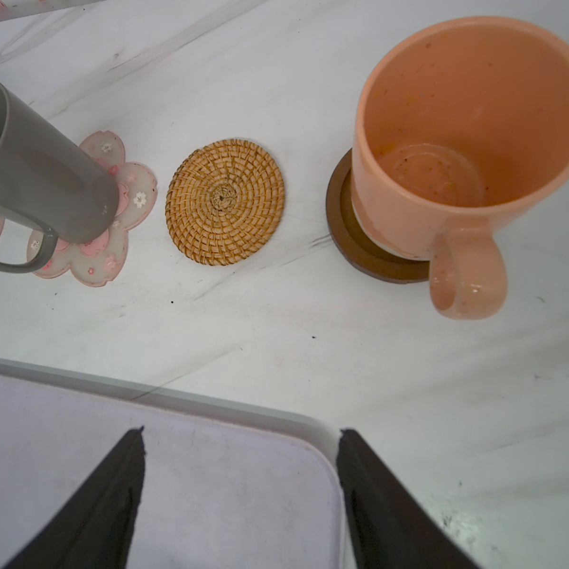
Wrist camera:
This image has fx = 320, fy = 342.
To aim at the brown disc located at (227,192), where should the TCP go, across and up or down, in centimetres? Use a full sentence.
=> Aligning the claw with the brown disc located at (227,192) in the gripper's frame takes 1.3 cm left and 2.4 cm up.
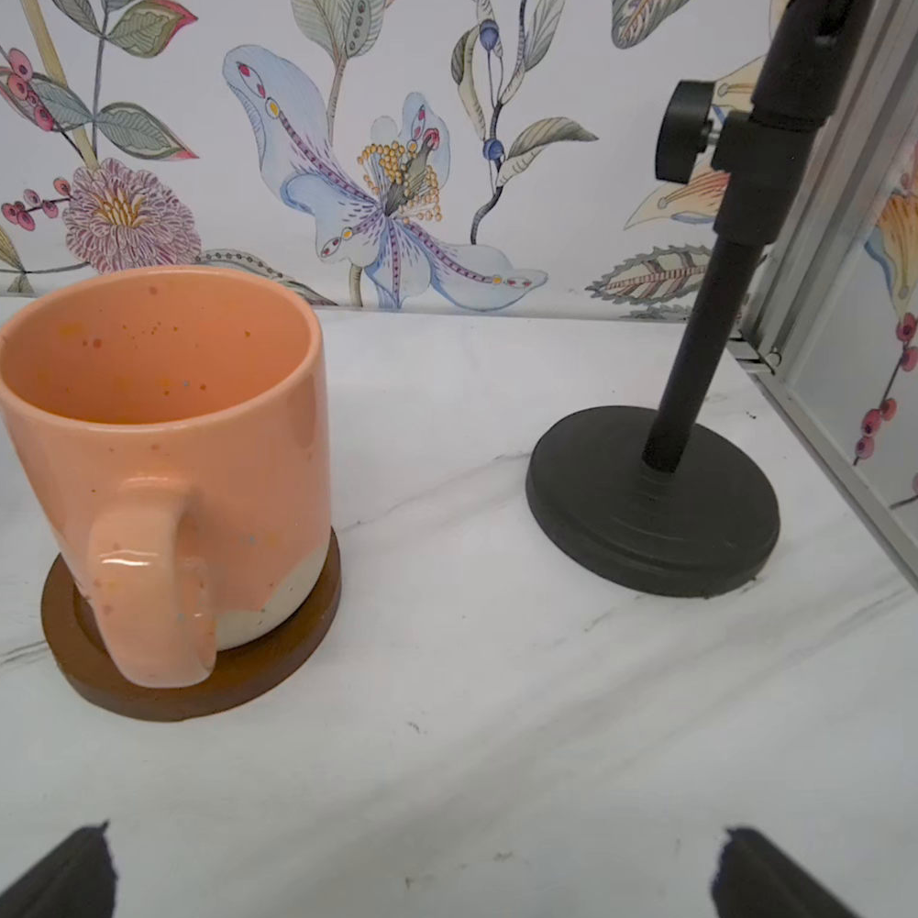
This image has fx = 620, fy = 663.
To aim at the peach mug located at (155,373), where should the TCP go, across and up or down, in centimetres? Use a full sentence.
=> Aligning the claw with the peach mug in the gripper's frame takes 9.3 cm left and 3.5 cm up.
